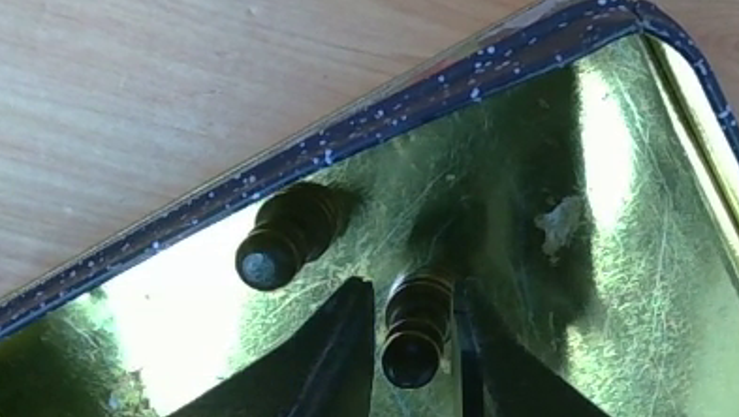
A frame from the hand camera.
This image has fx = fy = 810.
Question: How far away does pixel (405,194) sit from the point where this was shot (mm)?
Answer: 161mm

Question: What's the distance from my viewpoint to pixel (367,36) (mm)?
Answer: 162mm

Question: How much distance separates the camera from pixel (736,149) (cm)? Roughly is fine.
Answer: 15cm

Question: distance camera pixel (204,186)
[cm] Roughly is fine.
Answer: 18cm

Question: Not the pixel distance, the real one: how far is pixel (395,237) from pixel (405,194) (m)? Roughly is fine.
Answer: 0.01m

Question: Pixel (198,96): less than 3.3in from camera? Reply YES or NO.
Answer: NO

